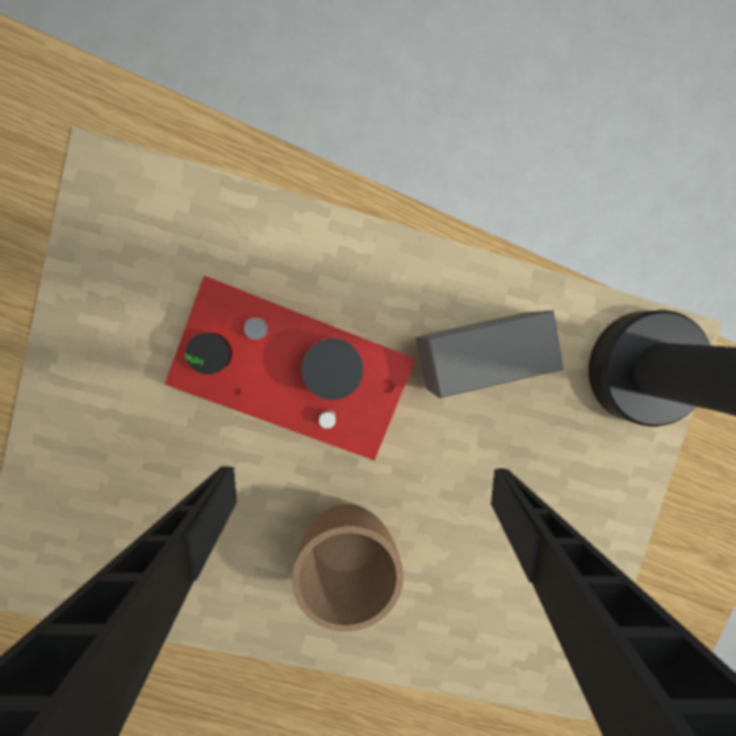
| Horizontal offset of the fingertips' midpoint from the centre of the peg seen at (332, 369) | 0.04 m |
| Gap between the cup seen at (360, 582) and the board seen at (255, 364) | 0.04 m |
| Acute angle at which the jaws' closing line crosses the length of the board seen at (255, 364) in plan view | 21 degrees |
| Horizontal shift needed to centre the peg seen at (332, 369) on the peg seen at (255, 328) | 0.06 m |
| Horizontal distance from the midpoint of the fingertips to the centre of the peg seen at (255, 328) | 0.09 m |
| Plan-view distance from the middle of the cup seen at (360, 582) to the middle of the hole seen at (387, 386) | 0.13 m |
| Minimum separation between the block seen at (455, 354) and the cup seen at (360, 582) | 0.10 m |
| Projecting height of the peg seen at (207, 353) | 0.01 m |
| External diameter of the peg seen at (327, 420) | 0.01 m |
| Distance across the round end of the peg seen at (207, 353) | 0.03 m |
